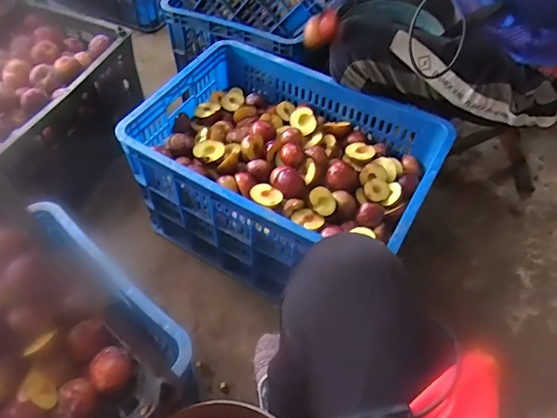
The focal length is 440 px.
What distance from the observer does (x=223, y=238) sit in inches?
33.50

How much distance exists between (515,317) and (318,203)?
0.511 metres

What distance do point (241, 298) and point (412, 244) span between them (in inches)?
16.50

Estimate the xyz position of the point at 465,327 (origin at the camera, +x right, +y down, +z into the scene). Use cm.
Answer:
(40.3, 25.7, 96.4)

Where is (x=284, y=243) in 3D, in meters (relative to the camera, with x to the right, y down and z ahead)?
(0.009, 0.060, 0.748)

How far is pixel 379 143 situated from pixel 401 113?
94mm

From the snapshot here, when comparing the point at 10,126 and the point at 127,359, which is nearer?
the point at 127,359

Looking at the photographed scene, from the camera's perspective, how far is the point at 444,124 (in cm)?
80.2

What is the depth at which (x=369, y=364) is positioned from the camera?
417 mm

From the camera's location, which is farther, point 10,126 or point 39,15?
point 39,15

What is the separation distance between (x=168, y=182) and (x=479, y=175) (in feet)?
2.662

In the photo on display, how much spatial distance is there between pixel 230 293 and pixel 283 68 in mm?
500

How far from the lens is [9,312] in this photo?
20.71 inches

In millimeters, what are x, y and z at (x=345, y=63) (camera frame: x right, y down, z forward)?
(124, -270, 814)

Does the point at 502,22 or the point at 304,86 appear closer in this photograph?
the point at 502,22

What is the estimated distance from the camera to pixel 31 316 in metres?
0.542

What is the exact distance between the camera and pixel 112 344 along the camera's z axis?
1.861ft

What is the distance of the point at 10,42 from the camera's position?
1018 mm

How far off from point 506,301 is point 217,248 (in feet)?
2.058

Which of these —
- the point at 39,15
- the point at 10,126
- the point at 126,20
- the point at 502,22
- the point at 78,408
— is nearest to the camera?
the point at 78,408

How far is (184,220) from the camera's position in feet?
2.916

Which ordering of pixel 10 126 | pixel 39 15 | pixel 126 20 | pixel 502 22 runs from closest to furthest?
pixel 502 22, pixel 10 126, pixel 39 15, pixel 126 20

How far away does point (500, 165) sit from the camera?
1.169 metres
